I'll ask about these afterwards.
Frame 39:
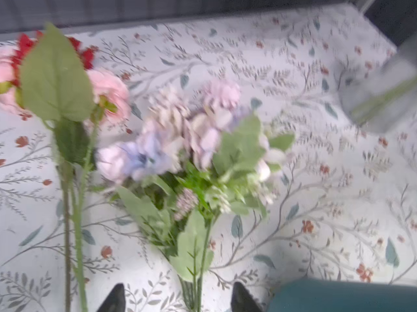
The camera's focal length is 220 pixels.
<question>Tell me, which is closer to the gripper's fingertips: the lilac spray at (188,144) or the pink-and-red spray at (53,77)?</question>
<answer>lilac spray</answer>
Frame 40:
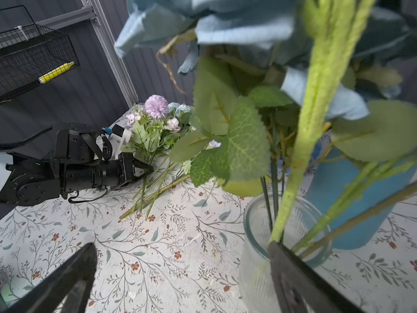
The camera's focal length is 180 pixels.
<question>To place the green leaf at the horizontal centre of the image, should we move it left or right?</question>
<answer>left</answer>
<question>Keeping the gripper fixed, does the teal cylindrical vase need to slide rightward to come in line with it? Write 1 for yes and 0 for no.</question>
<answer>0</answer>
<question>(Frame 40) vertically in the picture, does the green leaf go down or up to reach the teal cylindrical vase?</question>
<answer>down</answer>
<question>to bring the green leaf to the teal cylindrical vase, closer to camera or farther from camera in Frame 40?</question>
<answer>farther</answer>
